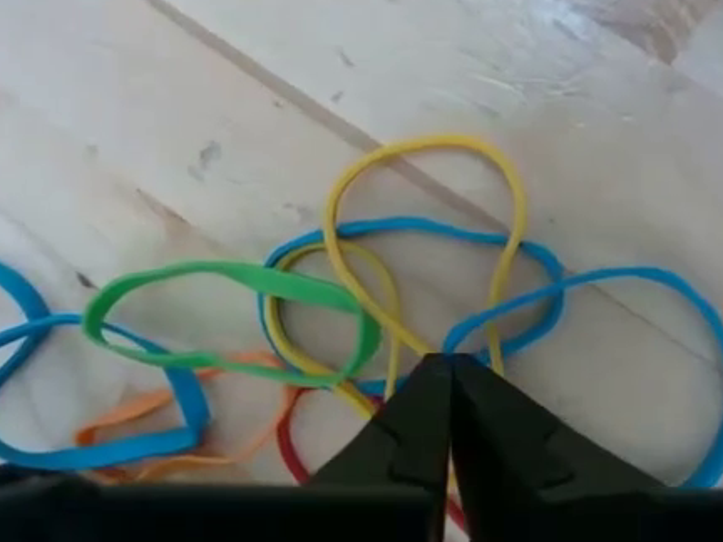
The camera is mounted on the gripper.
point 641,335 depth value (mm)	113
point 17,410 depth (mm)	175
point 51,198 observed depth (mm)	157
